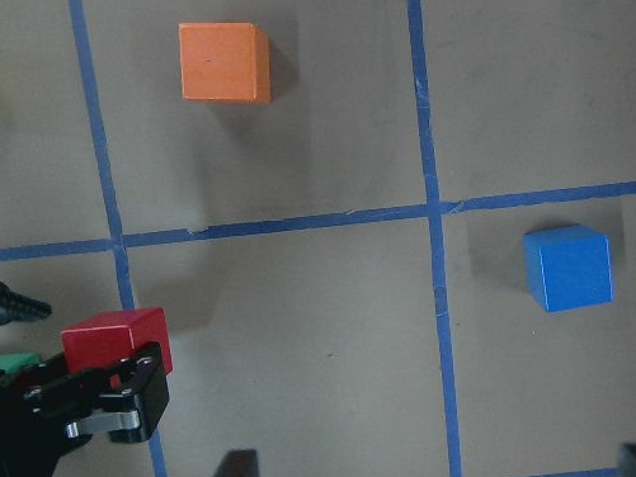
[request] Is the blue block at (568, 259) the wrong answer to 'which is more to the left in this image, the blue block at (568, 259) or the red block at (111, 336)?'
[reply] Yes
[request] The arm must reach the blue block at (568, 259), starting from the red block at (111, 336); which direction across the image is that, left or right?
[reply] Right
[request] Going from the top of the image toward the bottom, which do you get to later: the red block at (111, 336) or the blue block at (568, 259)?
[reply] The red block
